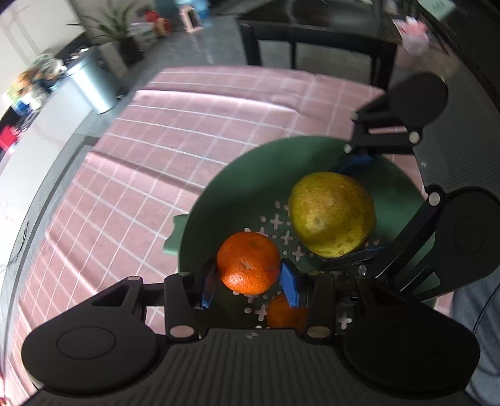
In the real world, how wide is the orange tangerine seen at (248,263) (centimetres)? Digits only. 3.6
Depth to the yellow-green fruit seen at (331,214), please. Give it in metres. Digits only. 0.135
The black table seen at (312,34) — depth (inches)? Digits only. 16.1
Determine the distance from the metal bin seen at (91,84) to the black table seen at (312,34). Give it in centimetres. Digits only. 123.2
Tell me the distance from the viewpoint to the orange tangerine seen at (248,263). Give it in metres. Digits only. 0.122
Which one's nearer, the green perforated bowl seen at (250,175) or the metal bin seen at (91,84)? green perforated bowl
